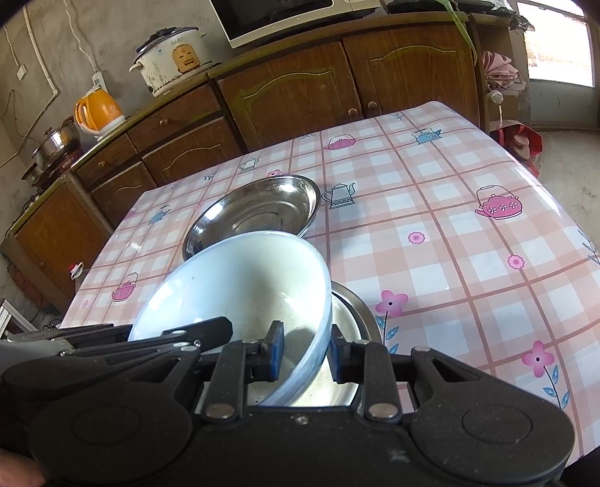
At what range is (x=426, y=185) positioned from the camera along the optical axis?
13.35 inches

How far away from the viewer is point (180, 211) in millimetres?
544

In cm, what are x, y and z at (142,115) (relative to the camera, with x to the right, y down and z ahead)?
(-51.3, -47.9, 70.9)

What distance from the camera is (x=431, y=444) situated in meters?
0.043

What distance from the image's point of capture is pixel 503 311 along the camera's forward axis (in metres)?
0.192

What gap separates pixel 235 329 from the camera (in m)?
0.166

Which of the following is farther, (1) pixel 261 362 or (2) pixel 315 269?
(2) pixel 315 269

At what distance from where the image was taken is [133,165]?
0.838m

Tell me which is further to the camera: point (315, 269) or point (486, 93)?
point (486, 93)

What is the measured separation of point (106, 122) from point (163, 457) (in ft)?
4.086

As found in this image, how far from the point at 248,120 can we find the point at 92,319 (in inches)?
25.68

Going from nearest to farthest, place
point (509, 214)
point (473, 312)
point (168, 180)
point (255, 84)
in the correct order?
point (473, 312), point (509, 214), point (255, 84), point (168, 180)

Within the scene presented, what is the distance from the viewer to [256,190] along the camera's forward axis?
43.8cm

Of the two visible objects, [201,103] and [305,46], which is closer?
[305,46]

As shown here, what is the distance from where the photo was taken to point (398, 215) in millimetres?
318

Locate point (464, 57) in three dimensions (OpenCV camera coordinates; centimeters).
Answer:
(44.3, -55.5, 50.0)

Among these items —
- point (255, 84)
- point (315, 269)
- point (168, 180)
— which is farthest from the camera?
point (168, 180)

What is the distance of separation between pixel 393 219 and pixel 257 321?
8.70 inches

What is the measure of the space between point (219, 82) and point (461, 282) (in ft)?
2.508

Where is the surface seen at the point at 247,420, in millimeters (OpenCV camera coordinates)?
(-12, 34, 53)

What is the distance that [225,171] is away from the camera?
0.603 meters

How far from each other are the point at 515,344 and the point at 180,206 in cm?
61.3

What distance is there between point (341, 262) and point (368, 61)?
1.981 ft
